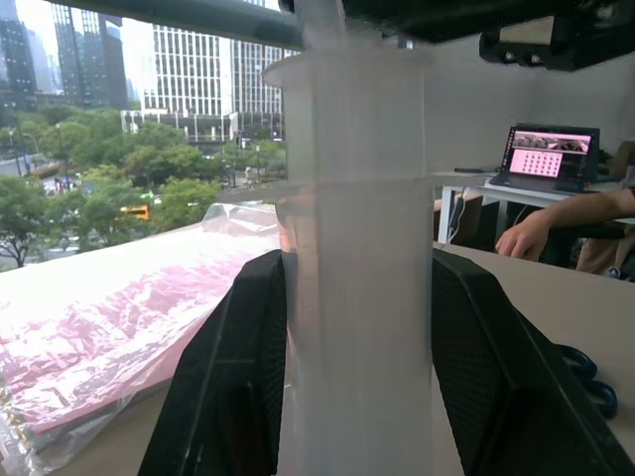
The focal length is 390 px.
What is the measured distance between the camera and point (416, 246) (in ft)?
0.276

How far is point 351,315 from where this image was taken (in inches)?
3.38

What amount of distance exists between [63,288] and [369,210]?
42.9 cm

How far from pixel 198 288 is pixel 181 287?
20 millimetres

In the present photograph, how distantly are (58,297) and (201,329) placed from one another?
1.308ft

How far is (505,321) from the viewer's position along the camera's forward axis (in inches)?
2.54

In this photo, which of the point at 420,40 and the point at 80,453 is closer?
the point at 420,40

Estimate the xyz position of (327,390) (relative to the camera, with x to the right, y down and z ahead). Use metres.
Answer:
(0.003, 0.035, 0.090)

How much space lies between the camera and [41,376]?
276 millimetres

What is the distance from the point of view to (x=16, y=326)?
33.2cm

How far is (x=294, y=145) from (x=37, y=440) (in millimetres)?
260

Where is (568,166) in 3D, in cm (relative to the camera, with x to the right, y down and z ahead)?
(66.3, -19.4, 102.4)

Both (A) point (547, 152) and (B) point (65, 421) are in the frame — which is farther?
(A) point (547, 152)

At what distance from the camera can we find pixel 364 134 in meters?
0.081

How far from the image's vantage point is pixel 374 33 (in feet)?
0.270

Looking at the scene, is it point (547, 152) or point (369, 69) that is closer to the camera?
point (369, 69)

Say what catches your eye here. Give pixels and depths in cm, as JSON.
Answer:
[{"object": "laptop", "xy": [550, 159], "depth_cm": 105.2}]

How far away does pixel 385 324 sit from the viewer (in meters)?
0.086
